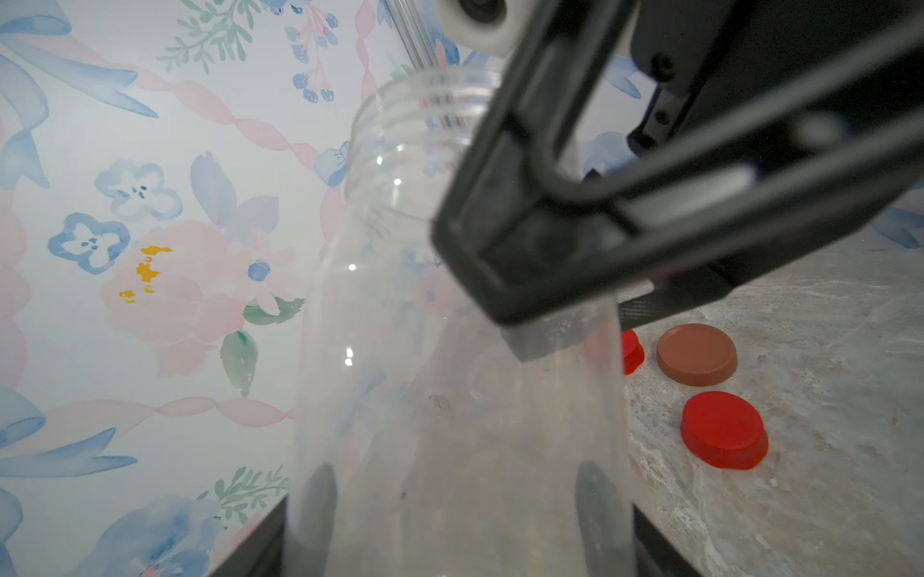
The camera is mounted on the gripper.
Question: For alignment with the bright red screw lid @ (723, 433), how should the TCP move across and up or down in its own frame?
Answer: 0.269m to the right; 0.176m down

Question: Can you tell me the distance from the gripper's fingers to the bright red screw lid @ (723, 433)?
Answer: About 0.362m

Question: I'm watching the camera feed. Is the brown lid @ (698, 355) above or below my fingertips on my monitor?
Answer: Above

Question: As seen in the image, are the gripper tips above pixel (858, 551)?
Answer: Yes

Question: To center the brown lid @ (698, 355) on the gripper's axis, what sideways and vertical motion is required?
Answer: 0.301m to the right; 0.157m down

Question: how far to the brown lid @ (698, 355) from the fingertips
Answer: About 0.429m

